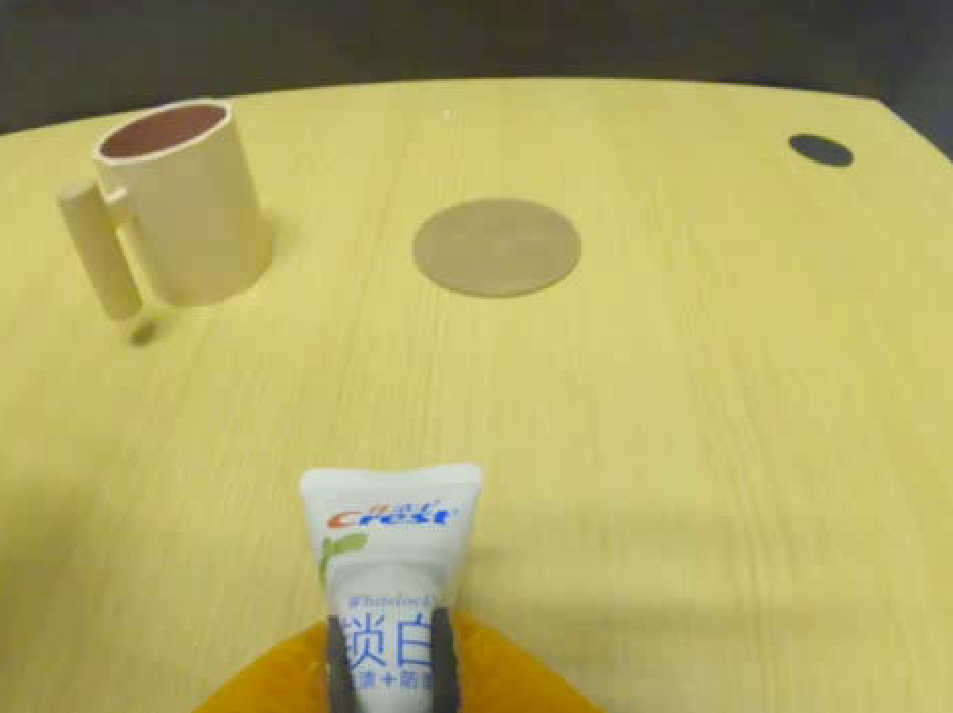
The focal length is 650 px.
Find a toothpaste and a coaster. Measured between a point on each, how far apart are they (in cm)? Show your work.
Toothpaste: at (391, 563), depth ≈ 14.6 cm
Coaster: at (494, 248), depth ≈ 35.5 cm
Gap in the image plane ≈ 12.9 cm
Depth gap = 35.5 - 14.6 = 20.9 cm
Total distance = √(gap in the image plane² + depth gap²) = √(12.9² + 20.9²) = 24.6 cm
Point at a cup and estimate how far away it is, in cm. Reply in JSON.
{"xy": [185, 202], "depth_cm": 30.1}
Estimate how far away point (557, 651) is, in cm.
18.8
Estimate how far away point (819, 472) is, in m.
0.222
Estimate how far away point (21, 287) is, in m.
0.382
